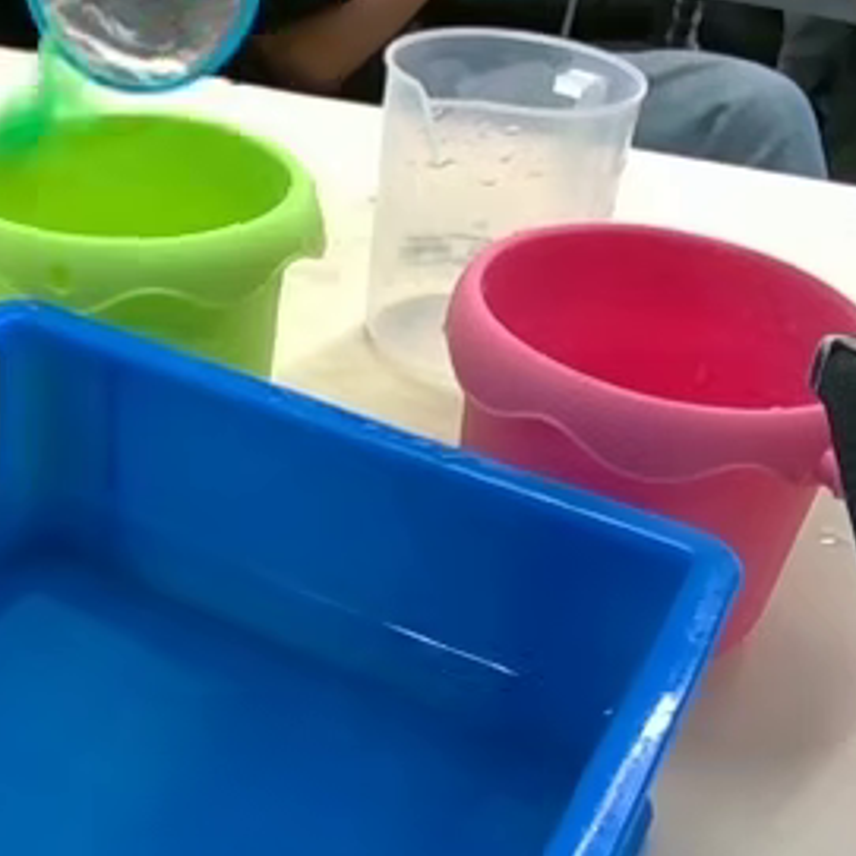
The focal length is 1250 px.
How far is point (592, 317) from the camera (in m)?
0.385
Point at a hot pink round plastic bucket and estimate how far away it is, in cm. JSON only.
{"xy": [696, 358], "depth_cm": 38.7}
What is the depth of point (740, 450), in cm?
29.3
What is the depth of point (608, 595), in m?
0.277
